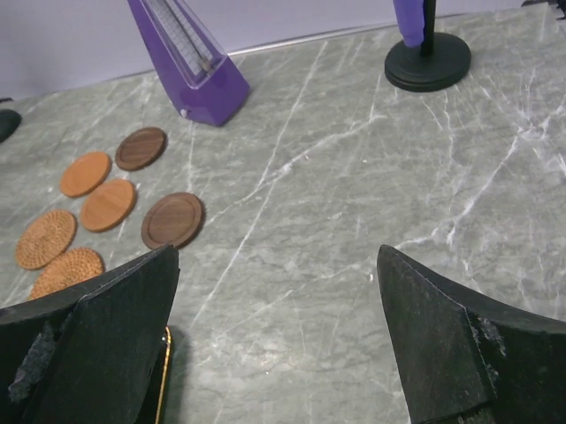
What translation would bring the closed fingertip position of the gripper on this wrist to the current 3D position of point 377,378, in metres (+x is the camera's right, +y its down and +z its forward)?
(0.082, 0.130, 0.155)

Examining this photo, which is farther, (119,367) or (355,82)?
(355,82)

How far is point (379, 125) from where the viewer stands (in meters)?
0.458

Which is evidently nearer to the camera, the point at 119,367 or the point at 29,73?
the point at 119,367

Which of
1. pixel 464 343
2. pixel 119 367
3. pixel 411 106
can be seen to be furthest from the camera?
pixel 411 106

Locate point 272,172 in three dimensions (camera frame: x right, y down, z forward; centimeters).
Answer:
(-2.3, -5.1, 46.3)

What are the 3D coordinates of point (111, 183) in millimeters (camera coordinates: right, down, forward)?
(-274, -42, 529)

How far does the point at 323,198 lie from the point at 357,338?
0.167m

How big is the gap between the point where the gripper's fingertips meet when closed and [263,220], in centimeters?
27.8

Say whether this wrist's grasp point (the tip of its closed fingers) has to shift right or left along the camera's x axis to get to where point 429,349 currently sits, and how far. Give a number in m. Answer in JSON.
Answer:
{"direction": "right", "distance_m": 0.043}

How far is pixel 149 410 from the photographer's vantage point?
0.331 metres

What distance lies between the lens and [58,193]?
0.562 meters

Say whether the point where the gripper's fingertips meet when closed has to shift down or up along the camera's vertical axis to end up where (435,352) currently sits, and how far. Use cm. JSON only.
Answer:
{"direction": "down", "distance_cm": 1.8}

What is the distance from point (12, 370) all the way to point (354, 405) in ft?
0.969

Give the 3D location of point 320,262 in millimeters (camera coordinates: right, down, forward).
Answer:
(33, 57, 377)

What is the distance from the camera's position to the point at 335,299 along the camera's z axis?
13.85 inches

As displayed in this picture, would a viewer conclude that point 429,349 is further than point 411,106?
No

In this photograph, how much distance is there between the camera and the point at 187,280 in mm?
409

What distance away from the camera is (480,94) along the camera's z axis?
0.442 meters

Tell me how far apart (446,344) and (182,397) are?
33.1cm

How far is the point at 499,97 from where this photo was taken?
0.432m

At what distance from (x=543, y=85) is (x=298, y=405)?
0.466 metres

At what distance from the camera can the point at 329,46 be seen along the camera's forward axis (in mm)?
580

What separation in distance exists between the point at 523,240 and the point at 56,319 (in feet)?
1.247

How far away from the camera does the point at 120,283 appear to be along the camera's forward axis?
99 millimetres

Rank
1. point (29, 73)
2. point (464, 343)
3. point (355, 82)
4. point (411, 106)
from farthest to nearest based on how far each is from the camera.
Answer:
1. point (29, 73)
2. point (355, 82)
3. point (411, 106)
4. point (464, 343)

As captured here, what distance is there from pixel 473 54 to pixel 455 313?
20.59 inches
